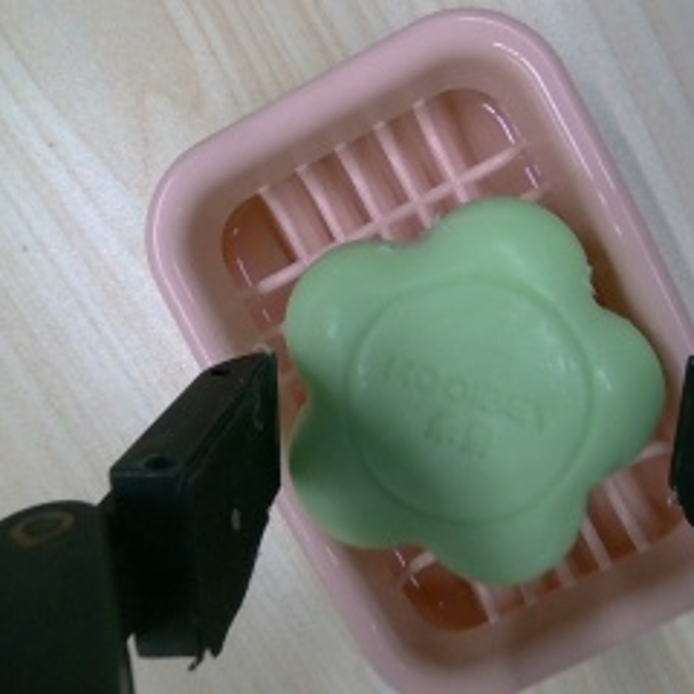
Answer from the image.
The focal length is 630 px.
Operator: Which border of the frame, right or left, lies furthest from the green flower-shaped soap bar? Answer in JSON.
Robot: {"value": "left"}
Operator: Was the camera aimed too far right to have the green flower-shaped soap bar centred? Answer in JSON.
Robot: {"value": "no"}
